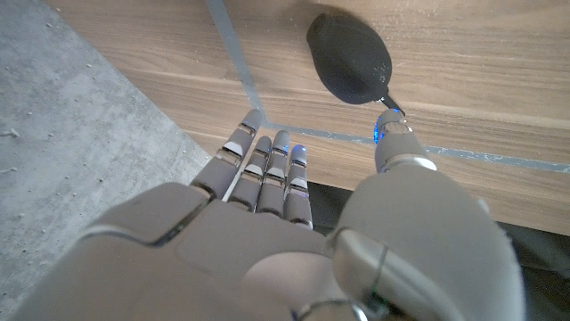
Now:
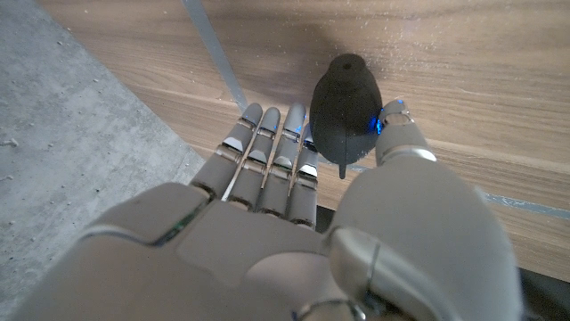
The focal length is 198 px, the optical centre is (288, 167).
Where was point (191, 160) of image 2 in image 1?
[187, 147]
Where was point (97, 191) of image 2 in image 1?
[100, 181]
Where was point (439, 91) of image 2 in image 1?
[437, 56]
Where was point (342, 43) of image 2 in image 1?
[352, 13]
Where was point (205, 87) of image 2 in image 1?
[209, 67]
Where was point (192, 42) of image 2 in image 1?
[200, 18]
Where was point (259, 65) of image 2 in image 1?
[269, 40]
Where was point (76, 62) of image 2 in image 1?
[67, 46]
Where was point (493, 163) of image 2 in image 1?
[479, 122]
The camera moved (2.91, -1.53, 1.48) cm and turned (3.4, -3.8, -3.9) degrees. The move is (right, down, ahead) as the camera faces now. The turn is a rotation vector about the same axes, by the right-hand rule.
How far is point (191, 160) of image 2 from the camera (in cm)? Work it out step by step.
In image 1: (187, 147)
Lens distortion: small
Without the rotation = (187, 147) rotated by (-3.4, 3.8, 3.9) degrees = (205, 153)
Parallax in x = 205 - 191 = 14 px
Pixels from centre = 205 - 288 = -83 px
Depth = (focal length × move right - pixels from centre × move ahead) / parallax = (198 × 2.91 - (-83) × 1.48) / 14 = (576.18 - (-122.84)) / 14 = 699.02 / 14 = 49.9 cm
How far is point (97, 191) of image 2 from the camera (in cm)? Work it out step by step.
In image 1: (100, 181)
Lens distortion: small
Without the rotation = (100, 181) rotated by (-3.4, 3.8, 3.9) degrees = (122, 180)
Parallax in x = 122 - 97 = 25 px
Pixels from centre = 122 - 288 = -166 px
Depth = (focal length × move right - pixels from centre × move ahead) / parallax = (198 × 2.91 - (-166) × 1.48) / 25 = (576.18 - (-245.68)) / 25 = 821.86 / 25 = 32.9 cm
